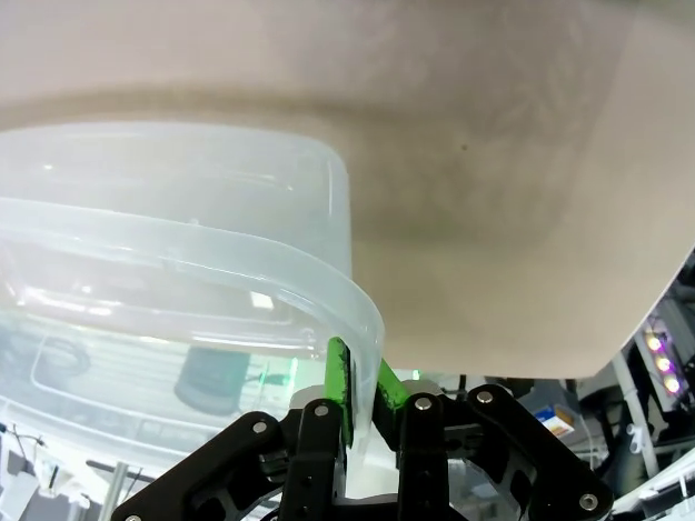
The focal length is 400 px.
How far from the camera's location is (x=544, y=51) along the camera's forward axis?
13.7 centimetres

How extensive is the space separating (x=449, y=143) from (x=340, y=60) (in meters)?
0.06

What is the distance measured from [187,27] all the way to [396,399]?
162 millimetres

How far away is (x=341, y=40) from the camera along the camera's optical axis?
0.14 m

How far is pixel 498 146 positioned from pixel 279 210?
106mm

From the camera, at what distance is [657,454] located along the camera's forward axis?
0.94 meters

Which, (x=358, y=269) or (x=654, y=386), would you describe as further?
(x=654, y=386)

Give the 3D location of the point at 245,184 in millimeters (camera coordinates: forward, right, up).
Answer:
(180, -47, 35)

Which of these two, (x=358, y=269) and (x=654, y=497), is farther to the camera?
(x=654, y=497)

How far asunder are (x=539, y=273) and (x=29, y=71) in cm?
30.4

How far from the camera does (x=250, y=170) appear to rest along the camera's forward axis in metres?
0.18

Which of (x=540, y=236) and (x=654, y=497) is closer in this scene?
(x=540, y=236)

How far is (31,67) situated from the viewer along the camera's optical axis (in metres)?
0.14

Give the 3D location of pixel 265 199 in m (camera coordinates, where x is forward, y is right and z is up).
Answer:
(0.184, -0.038, 0.029)

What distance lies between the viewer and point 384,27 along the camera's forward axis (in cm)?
13.8

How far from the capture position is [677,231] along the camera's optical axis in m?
0.19

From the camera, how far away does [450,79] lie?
0.15 meters

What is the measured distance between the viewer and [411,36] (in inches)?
5.50

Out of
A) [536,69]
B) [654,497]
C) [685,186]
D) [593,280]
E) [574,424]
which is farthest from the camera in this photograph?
[574,424]

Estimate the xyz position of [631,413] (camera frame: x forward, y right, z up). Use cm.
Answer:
(113.8, 103.7, -55.2)

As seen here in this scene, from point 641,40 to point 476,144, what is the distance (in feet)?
0.32

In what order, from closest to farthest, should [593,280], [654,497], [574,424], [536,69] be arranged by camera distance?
1. [536,69]
2. [593,280]
3. [654,497]
4. [574,424]

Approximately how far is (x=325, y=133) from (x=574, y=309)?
191mm
